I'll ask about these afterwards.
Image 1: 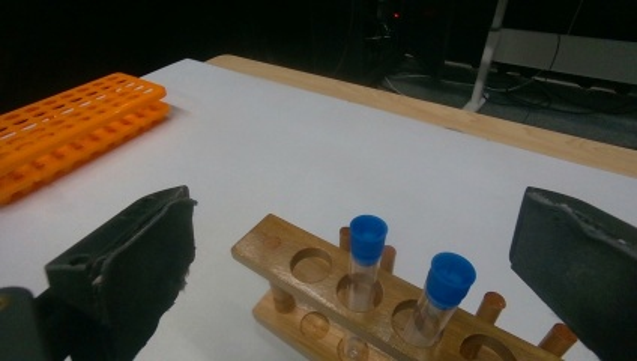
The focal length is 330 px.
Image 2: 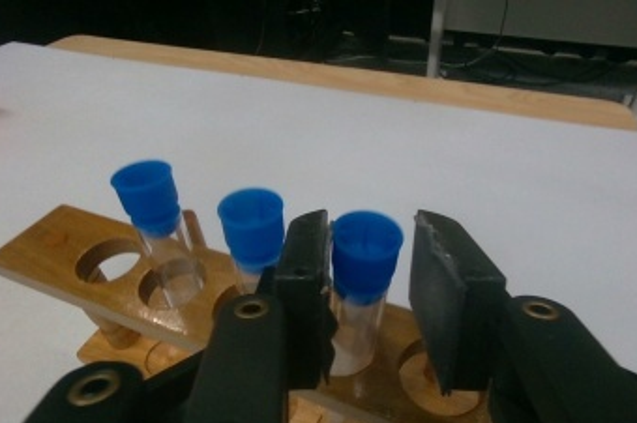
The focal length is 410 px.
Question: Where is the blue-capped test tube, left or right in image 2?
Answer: left

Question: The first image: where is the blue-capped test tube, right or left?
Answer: right

